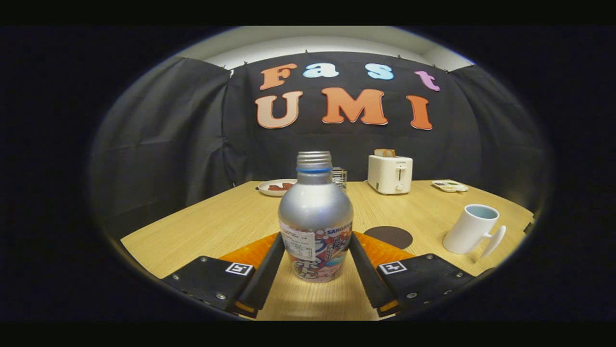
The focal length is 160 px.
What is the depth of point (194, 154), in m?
0.742
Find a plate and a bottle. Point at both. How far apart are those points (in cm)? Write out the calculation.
Plate: pixel (276, 193), depth ≈ 54.9 cm
Bottle: pixel (315, 208), depth ≈ 11.8 cm
Offset in the image plane ≈ 13.0 cm
Depth offset = 54.9 - 11.8 = 43.1 cm
Distance = √(offset in the image plane² + depth offset²) = √(13.0² + 43.1²) = 45.0 cm
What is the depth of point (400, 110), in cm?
70.1
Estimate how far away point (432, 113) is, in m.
0.644
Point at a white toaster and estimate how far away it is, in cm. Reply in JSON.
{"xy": [390, 170], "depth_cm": 50.6}
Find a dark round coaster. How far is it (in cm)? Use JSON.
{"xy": [392, 235], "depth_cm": 26.9}
